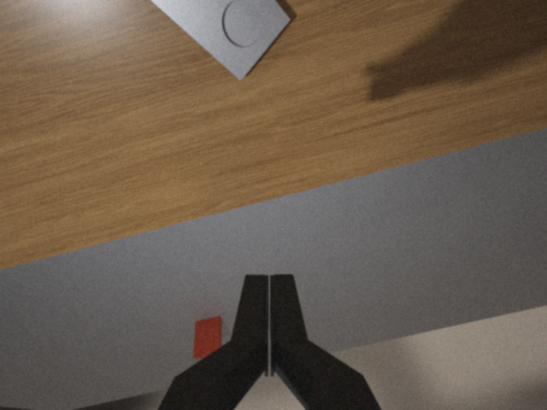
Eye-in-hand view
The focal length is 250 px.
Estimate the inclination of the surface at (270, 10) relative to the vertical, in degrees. 90
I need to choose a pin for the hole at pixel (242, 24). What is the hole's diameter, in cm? 3
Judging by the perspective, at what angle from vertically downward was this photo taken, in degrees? 46
